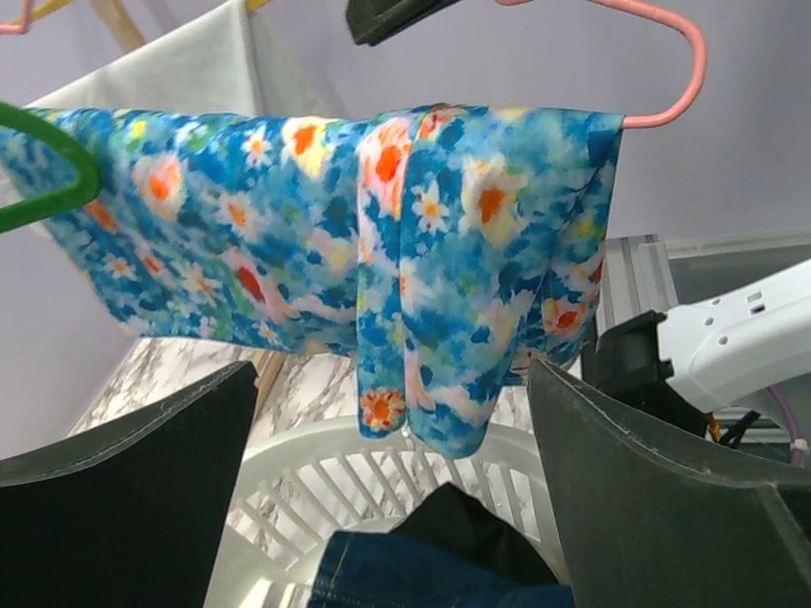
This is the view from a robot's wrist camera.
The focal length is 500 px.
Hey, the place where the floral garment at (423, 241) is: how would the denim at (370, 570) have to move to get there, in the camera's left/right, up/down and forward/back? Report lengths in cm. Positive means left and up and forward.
-3.1, 19.5, -11.5
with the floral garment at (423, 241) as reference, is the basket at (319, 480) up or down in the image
down
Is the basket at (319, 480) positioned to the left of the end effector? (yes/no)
yes
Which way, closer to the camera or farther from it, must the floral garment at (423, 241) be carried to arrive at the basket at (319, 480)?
farther
